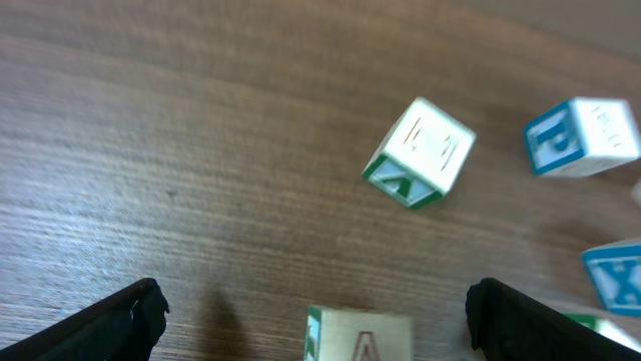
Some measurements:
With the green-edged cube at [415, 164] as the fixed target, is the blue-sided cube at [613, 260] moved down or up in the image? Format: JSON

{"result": "up"}

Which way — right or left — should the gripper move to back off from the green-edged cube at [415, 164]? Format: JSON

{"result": "left"}

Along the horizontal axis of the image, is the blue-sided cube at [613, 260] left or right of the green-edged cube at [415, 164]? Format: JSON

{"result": "right"}

